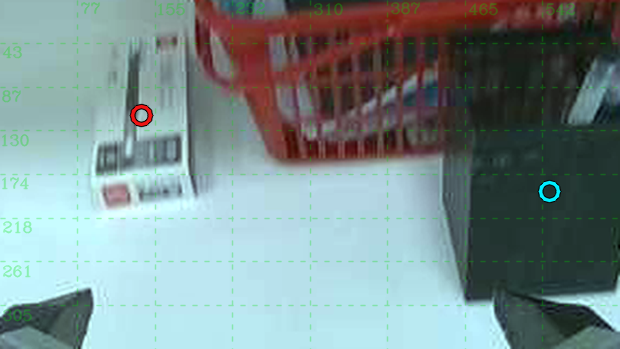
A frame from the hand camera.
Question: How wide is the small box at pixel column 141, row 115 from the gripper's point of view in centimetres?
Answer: I'd put it at 5.7 cm.

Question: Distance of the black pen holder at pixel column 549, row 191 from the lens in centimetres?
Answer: Roughly 36.1 cm from the viewpoint.

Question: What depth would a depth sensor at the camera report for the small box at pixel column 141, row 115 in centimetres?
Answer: Maybe 51.7 cm.

